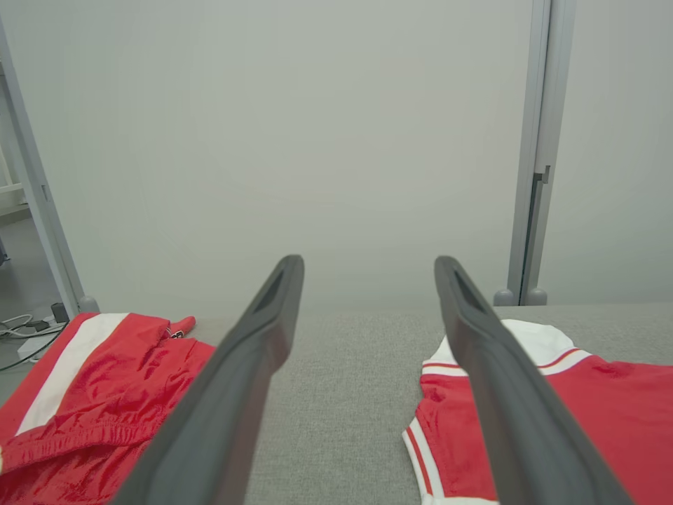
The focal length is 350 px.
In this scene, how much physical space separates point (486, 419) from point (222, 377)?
0.053 m

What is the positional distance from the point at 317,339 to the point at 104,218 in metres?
0.626

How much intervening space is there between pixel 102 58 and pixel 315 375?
703 millimetres

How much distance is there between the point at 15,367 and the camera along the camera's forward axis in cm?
106.0

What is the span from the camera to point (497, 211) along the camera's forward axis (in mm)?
644

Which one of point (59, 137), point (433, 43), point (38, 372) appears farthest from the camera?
point (59, 137)

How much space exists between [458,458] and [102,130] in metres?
0.818

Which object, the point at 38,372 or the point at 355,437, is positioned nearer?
the point at 355,437

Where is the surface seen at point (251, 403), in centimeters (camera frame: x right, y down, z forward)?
(-1.7, 3.0, 7.1)

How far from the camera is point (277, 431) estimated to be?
286 mm

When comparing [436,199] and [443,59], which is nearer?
[443,59]

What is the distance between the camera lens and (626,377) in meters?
0.275

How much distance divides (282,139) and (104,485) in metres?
0.556

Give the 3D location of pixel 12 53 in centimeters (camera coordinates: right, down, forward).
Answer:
(-61.6, -37.9, 67.7)

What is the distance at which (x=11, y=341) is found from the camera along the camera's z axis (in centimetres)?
118.1

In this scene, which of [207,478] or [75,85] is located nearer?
[207,478]

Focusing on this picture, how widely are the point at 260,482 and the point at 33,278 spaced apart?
1.867 m

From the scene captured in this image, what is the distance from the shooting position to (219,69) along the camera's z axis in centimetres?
63.1

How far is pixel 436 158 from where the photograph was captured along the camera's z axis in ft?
2.055

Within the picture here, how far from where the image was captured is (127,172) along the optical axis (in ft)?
2.406

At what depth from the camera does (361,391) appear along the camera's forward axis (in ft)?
1.028

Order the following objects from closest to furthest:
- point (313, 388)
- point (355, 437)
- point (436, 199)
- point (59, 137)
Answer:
point (355, 437)
point (313, 388)
point (436, 199)
point (59, 137)

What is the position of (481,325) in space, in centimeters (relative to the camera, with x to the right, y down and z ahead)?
(3.3, 1.7, 7.4)
